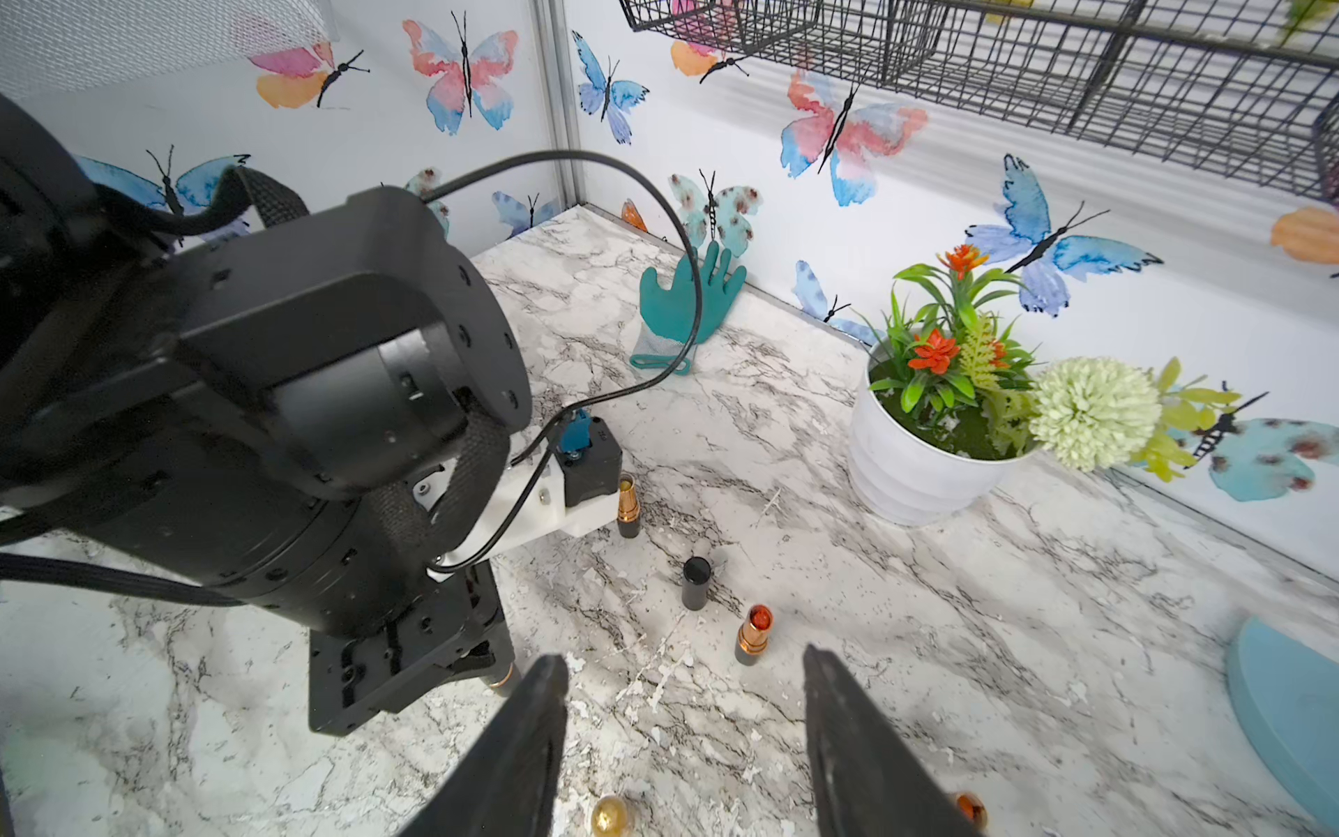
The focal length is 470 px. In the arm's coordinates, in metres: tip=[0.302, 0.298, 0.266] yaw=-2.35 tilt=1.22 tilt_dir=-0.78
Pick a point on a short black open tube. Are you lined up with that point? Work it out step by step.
Short black open tube: pixel (696, 583)
Spot straight below the gripper: (664, 818)
Error right in the image: about 0.019 m
Error up in the image: about 0.114 m
Image right, in the arm's axes = (cos(yaw), sin(yaw)) = (cos(-2.35), sin(-2.35)) = (-0.703, -0.711)
Image up, in the arm's axes = (-sin(yaw), cos(yaw)) = (0.711, -0.703)
Move = error right * image right + error up * image up = 0.019 * (-0.703, -0.711) + 0.114 * (0.711, -0.703) = (0.068, -0.094) m
New position = tip + move = (0.302, 0.298) + (0.068, -0.094) = (0.370, 0.204) m
Distance to move = sqrt(0.068^2 + (-0.094)^2) = 0.116 m
Lined up (within 0.02 m)? 0.116 >= 0.02, so no
